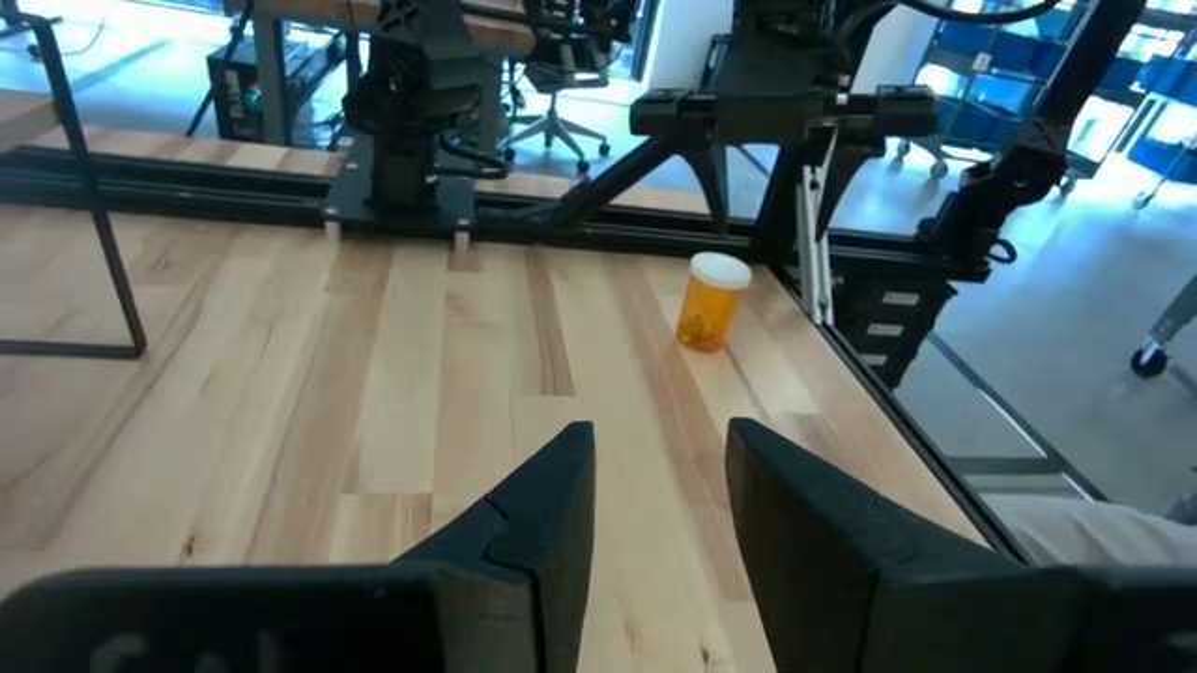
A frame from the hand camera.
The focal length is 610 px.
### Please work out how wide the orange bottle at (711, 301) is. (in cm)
4.1 cm

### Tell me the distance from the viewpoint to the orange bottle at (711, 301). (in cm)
44.6 cm

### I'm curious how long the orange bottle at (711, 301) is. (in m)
0.074 m

